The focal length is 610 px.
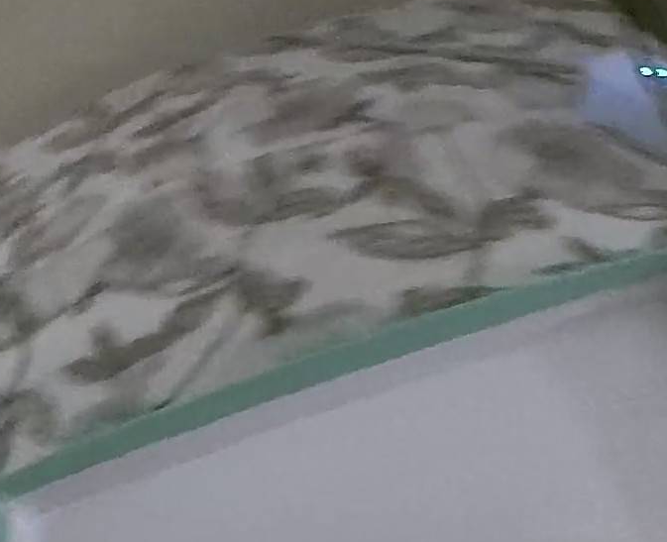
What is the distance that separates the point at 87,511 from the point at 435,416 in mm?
140

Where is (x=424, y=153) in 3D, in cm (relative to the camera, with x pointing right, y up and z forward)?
(4.5, 6.2, 31.2)

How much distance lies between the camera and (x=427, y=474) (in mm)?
194

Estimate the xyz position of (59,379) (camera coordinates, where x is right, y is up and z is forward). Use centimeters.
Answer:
(-13.0, -4.4, 26.5)

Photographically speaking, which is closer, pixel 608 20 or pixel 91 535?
pixel 91 535

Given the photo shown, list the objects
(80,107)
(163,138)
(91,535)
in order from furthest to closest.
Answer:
(80,107), (163,138), (91,535)

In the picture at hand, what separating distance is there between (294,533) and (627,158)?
24.2 centimetres

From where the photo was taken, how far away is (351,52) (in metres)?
0.409

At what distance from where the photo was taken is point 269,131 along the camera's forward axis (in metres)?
0.358

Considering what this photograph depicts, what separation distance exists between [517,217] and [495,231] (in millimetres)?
14

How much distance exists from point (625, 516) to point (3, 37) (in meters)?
0.541

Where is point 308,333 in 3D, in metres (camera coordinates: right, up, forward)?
(-0.010, -0.025, 0.250)

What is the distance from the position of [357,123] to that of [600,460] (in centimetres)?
22.9

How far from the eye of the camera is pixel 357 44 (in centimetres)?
41.5

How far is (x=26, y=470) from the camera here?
0.200 m

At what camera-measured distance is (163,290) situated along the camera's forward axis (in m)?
0.284

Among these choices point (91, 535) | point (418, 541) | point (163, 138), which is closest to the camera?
point (418, 541)

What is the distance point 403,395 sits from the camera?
0.707ft

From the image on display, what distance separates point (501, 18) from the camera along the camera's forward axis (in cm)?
41.3

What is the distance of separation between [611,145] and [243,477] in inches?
9.58

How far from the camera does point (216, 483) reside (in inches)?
8.20

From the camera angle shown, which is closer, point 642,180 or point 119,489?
point 119,489
